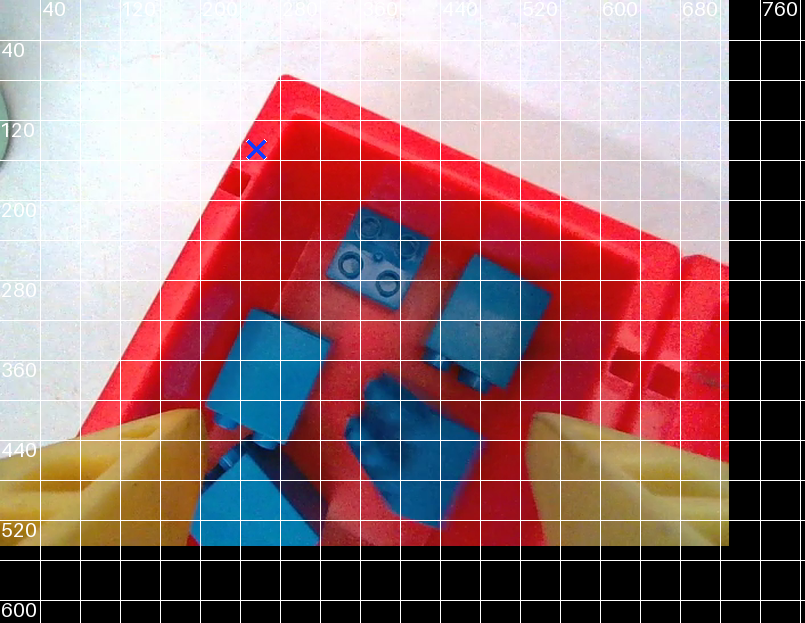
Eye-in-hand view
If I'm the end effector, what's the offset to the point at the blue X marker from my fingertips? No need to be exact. Approximately 3cm left, 5cm up and 5cm forward.
